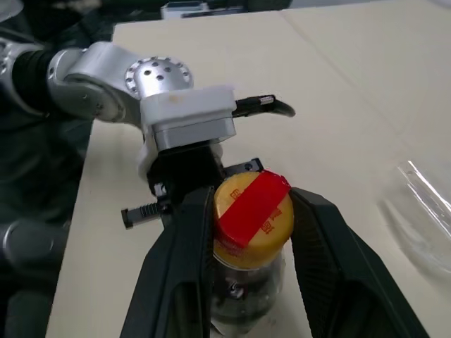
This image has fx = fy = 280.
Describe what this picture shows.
A black gripper is around a yellow-lidded jar on a pale table, with a silver and white robot arm behind it and a clear plastic object at the right.

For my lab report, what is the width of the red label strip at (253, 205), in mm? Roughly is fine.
11 mm.

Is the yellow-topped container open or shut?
Shut, lid on

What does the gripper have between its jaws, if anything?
It has a clear jar with a yellow lid and a red strip across the top.

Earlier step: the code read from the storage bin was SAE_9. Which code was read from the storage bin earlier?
The code read from the storage bin was SAE_9.

